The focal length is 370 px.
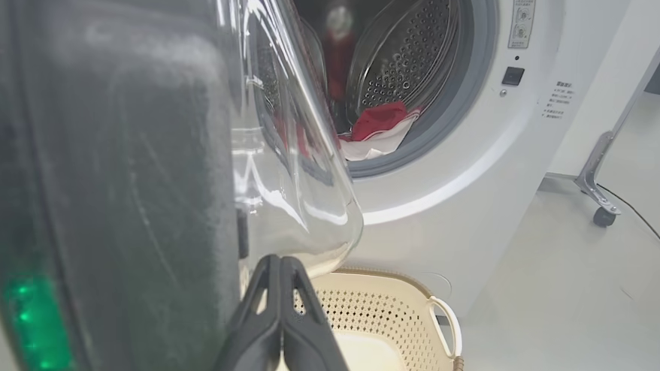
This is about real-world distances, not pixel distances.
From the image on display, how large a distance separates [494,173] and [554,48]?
0.159 metres

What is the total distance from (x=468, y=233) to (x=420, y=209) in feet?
0.292

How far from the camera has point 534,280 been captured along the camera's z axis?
2.903 ft

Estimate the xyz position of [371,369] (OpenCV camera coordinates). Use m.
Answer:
(0.068, 0.294, 0.577)

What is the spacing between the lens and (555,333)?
77.3 centimetres

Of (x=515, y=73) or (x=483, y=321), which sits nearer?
(x=515, y=73)

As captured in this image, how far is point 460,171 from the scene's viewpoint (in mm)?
535

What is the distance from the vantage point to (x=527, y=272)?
0.902 meters

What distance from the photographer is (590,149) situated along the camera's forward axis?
3.795 feet

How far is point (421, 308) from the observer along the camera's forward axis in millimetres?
562

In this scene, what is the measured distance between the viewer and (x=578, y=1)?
431mm

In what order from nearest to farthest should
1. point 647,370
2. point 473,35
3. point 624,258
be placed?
point 473,35, point 647,370, point 624,258

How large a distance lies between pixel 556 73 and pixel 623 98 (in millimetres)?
817

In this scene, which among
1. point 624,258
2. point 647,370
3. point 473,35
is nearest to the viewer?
point 473,35

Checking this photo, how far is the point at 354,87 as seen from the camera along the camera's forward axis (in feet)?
2.646

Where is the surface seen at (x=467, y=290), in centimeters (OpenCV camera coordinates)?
(23.0, 17.8, 64.3)

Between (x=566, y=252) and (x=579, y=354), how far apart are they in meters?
0.315

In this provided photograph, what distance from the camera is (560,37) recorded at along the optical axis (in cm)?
45.1

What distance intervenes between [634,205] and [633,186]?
118 millimetres

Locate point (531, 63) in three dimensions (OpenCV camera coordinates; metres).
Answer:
(0.227, -0.138, 0.467)

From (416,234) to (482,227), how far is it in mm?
95

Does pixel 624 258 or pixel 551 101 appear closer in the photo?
pixel 551 101

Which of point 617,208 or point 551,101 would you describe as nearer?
point 551,101
